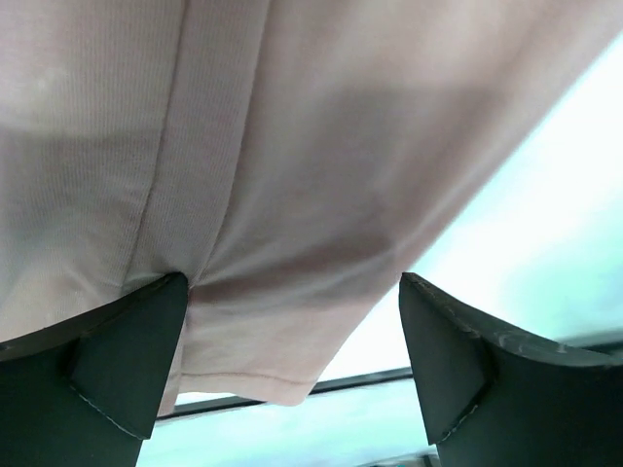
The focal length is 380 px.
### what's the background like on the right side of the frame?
pale, blurry, white and teal

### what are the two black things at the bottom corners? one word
gripper

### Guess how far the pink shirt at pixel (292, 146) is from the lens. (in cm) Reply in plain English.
Along the camera's viewing axis, the pink shirt at pixel (292, 146) is 10.7 cm out.

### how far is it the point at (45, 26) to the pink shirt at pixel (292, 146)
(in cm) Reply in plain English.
The point at (45, 26) and the pink shirt at pixel (292, 146) are 6.0 cm apart.

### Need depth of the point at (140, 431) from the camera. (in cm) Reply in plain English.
The point at (140, 431) has a depth from the camera of 11.0 cm.

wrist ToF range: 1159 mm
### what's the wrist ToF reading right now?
1159 mm

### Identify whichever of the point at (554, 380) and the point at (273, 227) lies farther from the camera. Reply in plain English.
In terms of distance to the camera, between the point at (554, 380) and the point at (273, 227) the larger belongs to the point at (273, 227).

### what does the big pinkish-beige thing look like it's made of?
It looks like soft, thin cloth.

